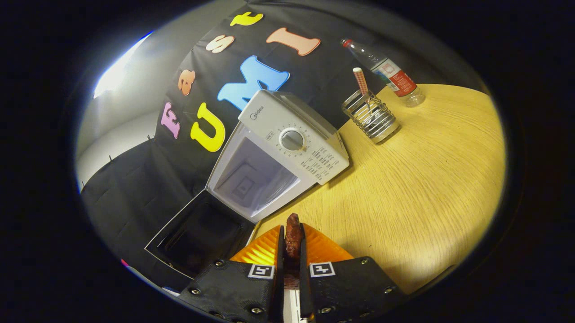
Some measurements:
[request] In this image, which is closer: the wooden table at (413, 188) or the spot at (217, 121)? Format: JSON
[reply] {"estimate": "wooden table at (413, 188)"}
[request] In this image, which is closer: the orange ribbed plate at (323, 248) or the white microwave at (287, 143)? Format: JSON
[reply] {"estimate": "orange ribbed plate"}
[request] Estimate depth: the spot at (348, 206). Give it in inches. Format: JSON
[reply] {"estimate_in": 8.1}
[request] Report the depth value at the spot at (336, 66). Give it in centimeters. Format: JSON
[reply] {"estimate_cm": 48.3}
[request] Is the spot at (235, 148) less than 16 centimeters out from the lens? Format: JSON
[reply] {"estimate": false}
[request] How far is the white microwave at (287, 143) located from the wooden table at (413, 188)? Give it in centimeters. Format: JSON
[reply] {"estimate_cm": 21.2}
